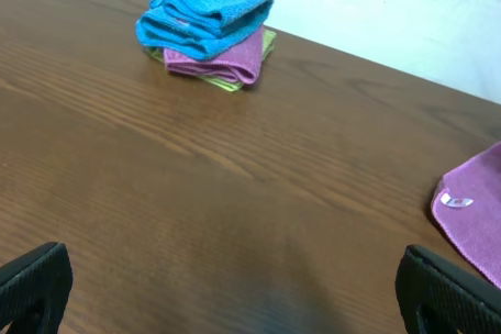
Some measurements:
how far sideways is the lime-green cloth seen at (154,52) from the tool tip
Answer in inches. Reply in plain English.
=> Lining my fingers up with the lime-green cloth seen at (154,52) takes a sideways move of 3.7 inches to the left.
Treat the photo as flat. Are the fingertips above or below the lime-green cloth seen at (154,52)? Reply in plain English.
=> In the photo, the fingertips are below the lime-green cloth seen at (154,52).
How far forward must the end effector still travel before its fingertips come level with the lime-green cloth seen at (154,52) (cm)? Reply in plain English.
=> Moving straight along its axis, the tool tip reaches the level of the lime-green cloth seen at (154,52) after 36.0 centimeters.
